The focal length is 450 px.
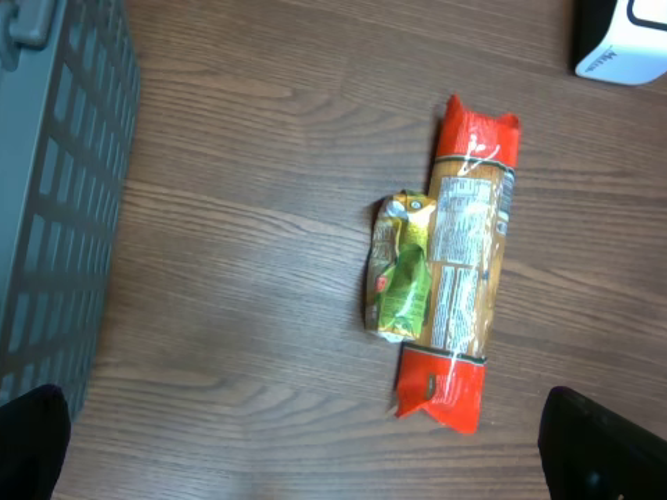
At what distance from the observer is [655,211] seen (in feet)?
1.651

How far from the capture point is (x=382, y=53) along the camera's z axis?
464 millimetres

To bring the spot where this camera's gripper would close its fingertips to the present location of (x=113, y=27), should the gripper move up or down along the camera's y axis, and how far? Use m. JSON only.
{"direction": "up", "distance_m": 0.174}

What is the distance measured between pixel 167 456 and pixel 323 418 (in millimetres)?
146

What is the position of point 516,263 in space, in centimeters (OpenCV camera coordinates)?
(18.3, 1.3, 47.1)

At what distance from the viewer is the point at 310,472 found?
1.370 ft

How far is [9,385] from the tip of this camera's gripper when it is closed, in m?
0.160

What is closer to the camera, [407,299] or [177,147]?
[407,299]

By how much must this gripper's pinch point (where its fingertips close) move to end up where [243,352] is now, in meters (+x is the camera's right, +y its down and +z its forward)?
(-0.076, 0.061, 0.321)

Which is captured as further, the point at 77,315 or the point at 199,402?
the point at 199,402

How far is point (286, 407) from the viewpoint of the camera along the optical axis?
0.419 m

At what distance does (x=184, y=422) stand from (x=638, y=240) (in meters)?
0.496

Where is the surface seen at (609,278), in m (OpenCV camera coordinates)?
(0.284, 0.030, 0.487)

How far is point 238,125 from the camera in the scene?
43.2 cm

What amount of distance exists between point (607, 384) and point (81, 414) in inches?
20.17

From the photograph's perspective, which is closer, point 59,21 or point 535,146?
point 59,21

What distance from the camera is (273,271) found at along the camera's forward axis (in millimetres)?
426

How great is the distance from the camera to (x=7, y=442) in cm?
7.4

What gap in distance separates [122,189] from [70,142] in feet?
0.613

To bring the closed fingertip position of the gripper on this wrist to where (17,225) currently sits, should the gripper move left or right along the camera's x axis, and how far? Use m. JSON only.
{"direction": "left", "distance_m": 0.118}

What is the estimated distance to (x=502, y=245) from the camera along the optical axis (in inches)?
17.11

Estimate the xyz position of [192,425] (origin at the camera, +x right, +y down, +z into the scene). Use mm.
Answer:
(-130, 161, 402)

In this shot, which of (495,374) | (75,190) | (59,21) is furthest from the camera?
(495,374)

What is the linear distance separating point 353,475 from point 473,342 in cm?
16.8

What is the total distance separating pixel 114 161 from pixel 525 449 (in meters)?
0.463

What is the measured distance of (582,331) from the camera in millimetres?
477

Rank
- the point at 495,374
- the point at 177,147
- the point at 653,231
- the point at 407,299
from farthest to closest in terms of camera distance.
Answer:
the point at 653,231 → the point at 495,374 → the point at 177,147 → the point at 407,299
